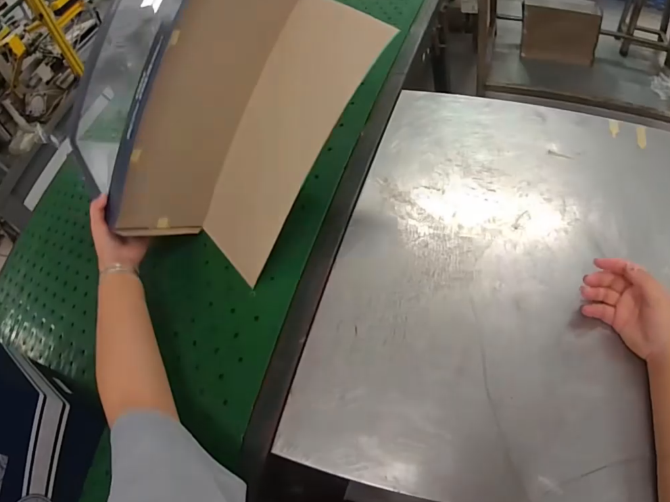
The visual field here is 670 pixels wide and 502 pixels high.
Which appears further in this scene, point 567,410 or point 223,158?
point 223,158

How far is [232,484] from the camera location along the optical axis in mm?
396

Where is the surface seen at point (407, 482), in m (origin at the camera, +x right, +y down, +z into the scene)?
(0.069, 0.252, 0.393)

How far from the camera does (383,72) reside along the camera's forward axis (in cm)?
75.9

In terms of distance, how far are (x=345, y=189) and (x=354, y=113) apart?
174 millimetres

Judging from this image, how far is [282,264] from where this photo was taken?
0.57m

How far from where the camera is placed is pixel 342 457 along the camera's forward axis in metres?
0.42

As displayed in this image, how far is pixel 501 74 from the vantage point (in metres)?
1.95

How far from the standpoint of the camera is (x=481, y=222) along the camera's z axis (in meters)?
0.54

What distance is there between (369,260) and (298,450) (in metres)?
0.26

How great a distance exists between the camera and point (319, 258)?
1.858ft

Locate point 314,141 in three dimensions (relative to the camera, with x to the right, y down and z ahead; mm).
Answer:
(-26, -132, 493)

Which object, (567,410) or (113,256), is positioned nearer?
(567,410)

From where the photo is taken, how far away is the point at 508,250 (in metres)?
0.51

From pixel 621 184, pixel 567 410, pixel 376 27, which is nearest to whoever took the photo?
pixel 567 410

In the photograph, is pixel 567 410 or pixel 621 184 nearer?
pixel 567 410

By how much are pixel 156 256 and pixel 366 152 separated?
14.91 inches

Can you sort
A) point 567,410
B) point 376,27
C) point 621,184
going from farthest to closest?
point 621,184 > point 376,27 > point 567,410

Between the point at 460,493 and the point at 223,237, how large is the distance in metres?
0.46

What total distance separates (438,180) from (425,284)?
173 millimetres

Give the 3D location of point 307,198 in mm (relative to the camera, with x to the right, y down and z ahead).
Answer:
(-43, -79, 624)

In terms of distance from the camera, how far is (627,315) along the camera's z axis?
0.40m

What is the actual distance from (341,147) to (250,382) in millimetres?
391
